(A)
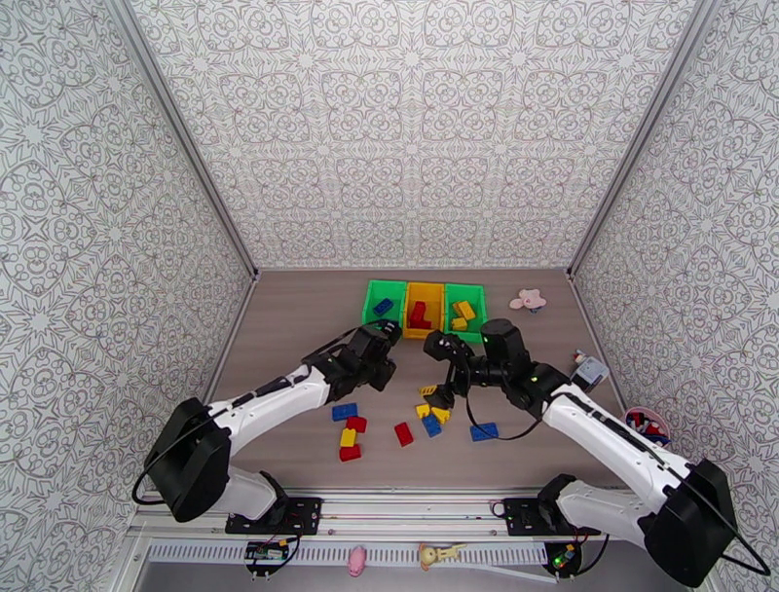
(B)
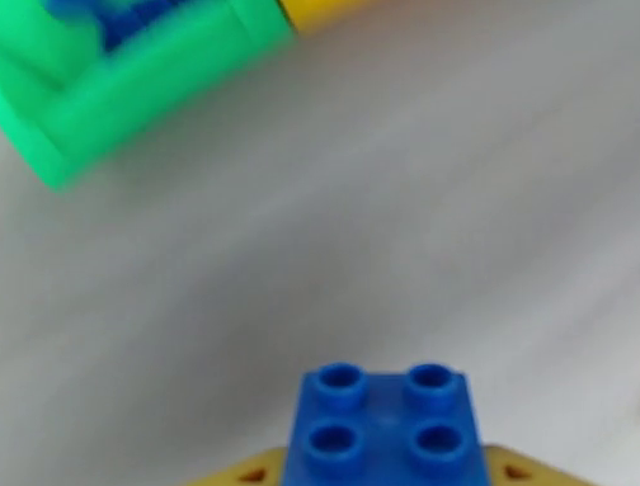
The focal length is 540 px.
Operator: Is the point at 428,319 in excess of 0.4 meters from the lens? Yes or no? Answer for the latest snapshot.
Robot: no
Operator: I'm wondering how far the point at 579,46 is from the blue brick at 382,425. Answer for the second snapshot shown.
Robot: 0.19 meters
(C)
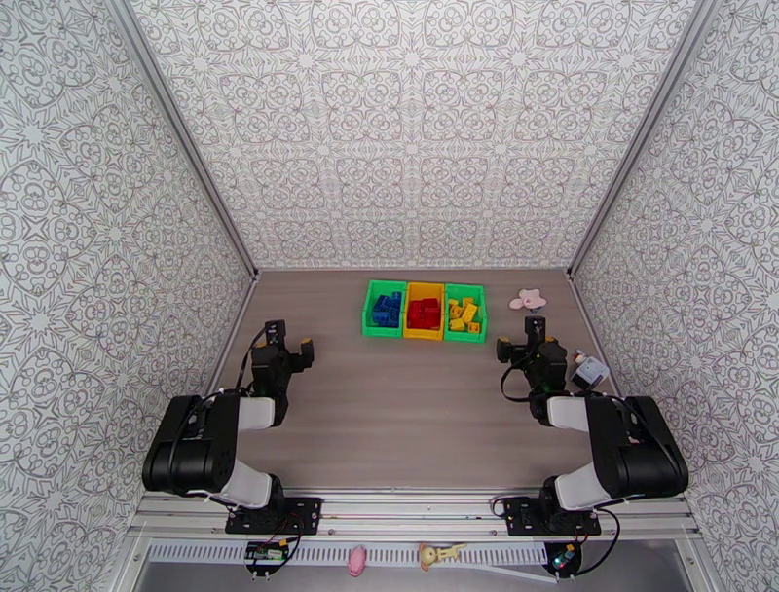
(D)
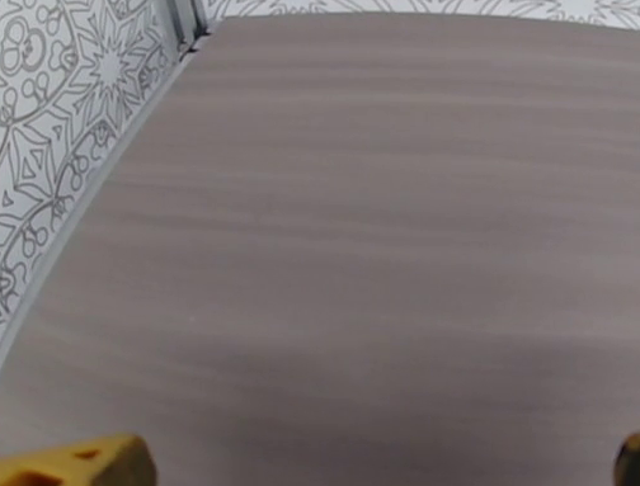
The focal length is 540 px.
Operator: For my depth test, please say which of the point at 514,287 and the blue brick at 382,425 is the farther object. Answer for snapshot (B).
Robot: the point at 514,287
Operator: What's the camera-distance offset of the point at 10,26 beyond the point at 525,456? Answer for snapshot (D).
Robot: 0.12 meters
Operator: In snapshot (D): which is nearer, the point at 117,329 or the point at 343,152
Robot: the point at 117,329
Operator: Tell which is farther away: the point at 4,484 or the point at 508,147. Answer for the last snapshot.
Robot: the point at 508,147
